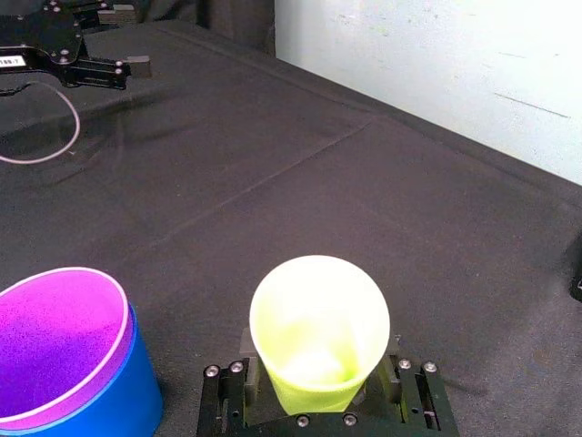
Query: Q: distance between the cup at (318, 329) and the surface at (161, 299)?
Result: About 13.3 centimeters.
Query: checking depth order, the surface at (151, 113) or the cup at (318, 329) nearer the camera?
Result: The closer one is the cup at (318, 329).
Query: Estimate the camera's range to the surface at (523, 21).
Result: Roughly 54.3 centimeters.
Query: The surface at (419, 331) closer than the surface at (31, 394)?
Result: no
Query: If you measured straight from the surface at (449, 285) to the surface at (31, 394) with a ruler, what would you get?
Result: The distance is about 26.4 centimeters.
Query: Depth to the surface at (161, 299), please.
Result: That's 26.1 centimeters.
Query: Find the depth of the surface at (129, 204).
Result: I'd estimate 33.5 centimeters.
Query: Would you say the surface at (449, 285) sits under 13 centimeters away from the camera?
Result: no
